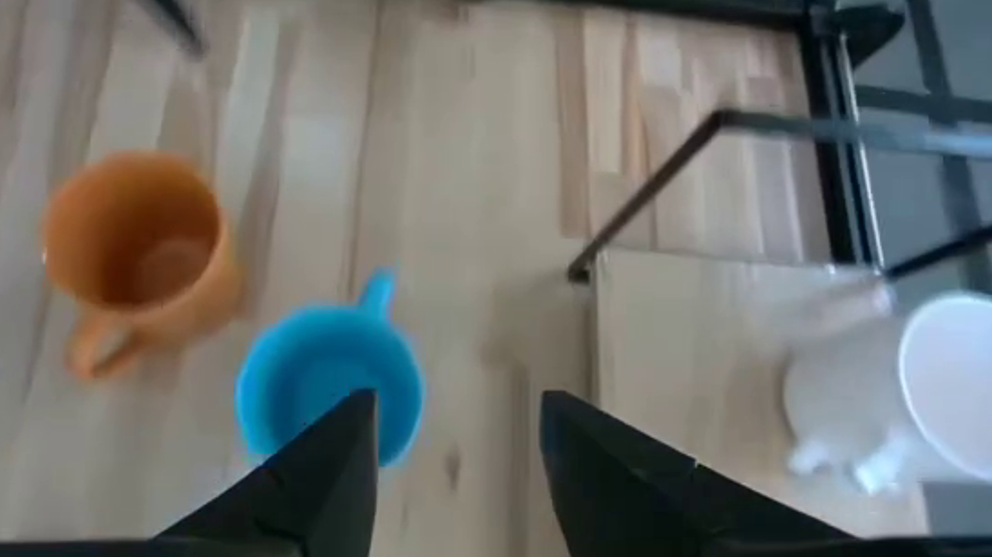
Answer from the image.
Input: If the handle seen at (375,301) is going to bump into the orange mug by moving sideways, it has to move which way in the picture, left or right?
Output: left
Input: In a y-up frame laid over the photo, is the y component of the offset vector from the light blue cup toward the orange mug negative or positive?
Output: positive
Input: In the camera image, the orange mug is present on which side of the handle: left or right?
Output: left
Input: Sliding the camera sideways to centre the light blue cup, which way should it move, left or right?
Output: left
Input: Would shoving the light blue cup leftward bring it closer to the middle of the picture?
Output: no
